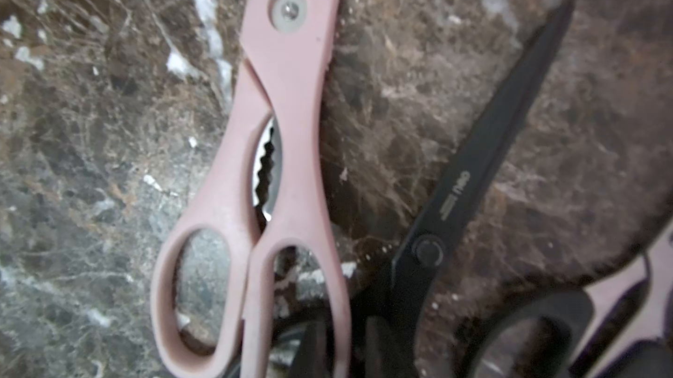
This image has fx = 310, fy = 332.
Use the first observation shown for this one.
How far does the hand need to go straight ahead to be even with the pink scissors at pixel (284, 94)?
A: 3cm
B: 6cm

A

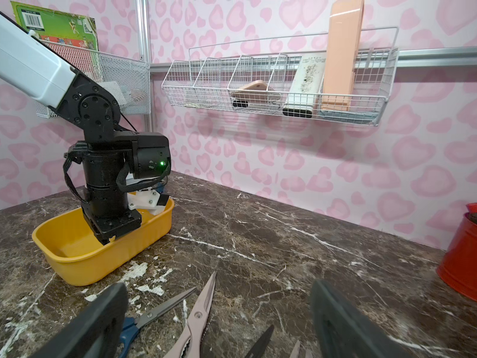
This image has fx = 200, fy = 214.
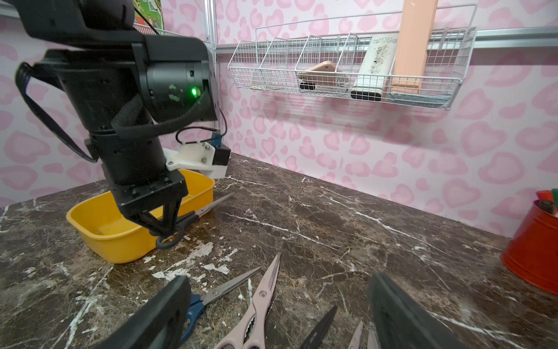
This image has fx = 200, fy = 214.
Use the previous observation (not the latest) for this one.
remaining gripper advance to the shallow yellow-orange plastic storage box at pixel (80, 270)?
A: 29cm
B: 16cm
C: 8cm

B

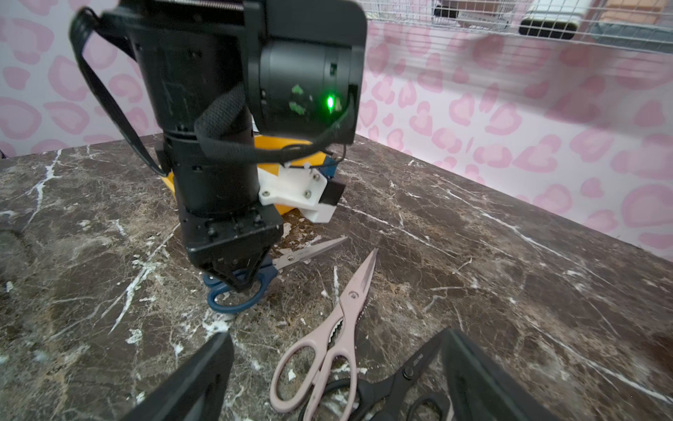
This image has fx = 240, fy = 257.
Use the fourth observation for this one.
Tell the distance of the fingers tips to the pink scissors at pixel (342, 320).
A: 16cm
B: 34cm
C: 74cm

A

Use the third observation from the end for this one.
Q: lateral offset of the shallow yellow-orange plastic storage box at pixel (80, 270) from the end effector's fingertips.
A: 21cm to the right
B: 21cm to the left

B

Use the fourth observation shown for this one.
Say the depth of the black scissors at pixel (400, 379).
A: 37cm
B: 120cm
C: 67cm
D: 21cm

D

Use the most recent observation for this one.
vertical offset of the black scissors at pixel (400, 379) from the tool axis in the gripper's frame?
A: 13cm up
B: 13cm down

B

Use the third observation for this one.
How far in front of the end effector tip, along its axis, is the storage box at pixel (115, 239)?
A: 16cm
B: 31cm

A

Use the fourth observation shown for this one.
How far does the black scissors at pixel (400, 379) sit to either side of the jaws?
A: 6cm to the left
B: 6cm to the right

B

